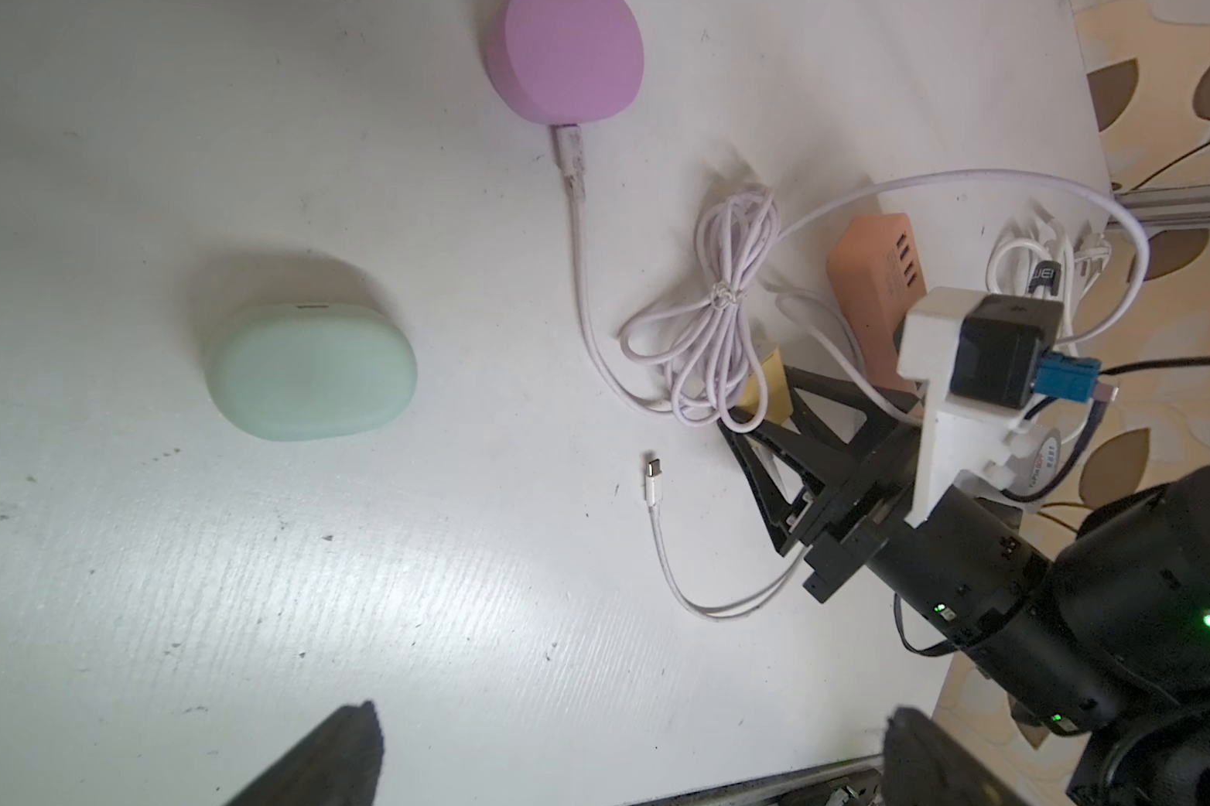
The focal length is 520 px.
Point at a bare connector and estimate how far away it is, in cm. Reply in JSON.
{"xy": [653, 469], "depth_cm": 28.4}
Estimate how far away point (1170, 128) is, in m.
0.58
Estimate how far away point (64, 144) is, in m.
0.14
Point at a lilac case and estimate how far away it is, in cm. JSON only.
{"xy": [572, 58], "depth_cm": 18.7}
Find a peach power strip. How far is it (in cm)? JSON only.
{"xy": [873, 259], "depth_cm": 31.7}
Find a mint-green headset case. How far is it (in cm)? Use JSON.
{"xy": [311, 371], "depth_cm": 15.8}
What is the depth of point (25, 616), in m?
0.15
